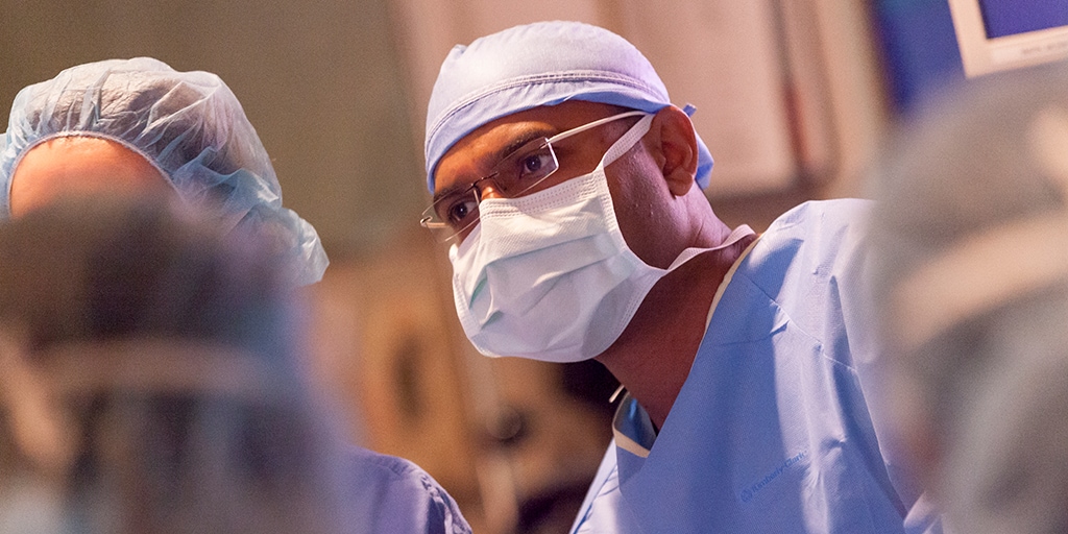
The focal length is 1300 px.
[request] how far away is the white face mask at (555, 270) from the eyeglasses at (504, 179)
Give it in centimeters. Leave out the unit.
[reply] 7.8
[request] How far is the blue surgical cap at (540, 81) from where the picture was taken? Give it in centimeters. Leave out the unit.
[reply] 95.7
